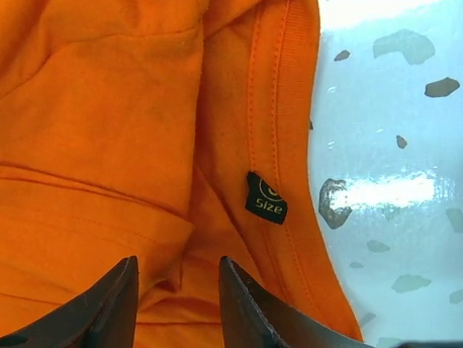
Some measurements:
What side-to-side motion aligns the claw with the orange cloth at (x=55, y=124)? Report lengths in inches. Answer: left 2.0
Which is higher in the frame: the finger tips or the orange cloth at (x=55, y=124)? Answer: the orange cloth at (x=55, y=124)
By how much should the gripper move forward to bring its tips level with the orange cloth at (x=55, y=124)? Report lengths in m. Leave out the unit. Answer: 0.050
